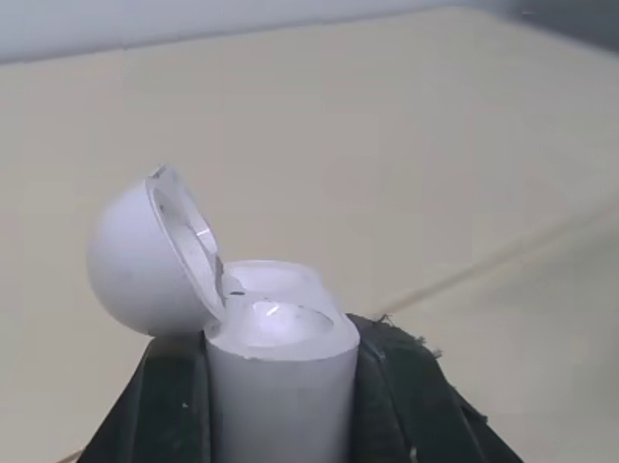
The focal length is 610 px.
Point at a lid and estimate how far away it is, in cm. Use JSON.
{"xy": [155, 268], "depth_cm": 8.0}
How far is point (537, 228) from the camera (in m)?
0.357
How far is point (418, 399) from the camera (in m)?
0.069
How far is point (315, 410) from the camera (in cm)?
7.5
